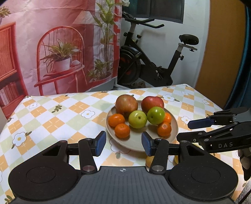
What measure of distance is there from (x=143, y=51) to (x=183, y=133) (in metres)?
1.49

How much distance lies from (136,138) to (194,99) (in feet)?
1.19

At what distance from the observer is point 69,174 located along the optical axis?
0.166 ft

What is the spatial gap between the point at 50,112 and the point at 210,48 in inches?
39.50

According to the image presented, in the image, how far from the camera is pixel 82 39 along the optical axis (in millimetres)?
778

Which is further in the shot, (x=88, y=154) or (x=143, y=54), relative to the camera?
(x=143, y=54)

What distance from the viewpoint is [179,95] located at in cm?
49.9

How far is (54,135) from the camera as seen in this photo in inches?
10.51

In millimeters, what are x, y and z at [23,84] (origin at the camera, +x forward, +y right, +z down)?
(504, -598, -129)

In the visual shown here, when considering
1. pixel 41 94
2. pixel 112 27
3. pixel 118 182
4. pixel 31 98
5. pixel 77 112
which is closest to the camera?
pixel 118 182

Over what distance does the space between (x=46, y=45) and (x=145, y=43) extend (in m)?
1.21

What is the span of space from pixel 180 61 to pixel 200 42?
374 mm

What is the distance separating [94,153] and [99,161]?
14.8 centimetres

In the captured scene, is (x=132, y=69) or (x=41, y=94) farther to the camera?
(x=132, y=69)

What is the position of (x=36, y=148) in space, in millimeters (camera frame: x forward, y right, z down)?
(221, -218, 108)

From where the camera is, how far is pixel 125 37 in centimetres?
125.1

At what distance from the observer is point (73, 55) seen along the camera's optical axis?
775 millimetres

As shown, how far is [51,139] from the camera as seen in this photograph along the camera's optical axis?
25.4 centimetres

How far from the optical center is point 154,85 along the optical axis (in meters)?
1.33

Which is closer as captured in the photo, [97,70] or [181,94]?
[181,94]

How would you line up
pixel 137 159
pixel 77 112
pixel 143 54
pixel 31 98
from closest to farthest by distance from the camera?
1. pixel 137 159
2. pixel 77 112
3. pixel 31 98
4. pixel 143 54

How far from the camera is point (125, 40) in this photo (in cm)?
127.0

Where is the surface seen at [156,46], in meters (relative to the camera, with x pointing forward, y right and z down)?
(1.319, 0.425, -0.749)
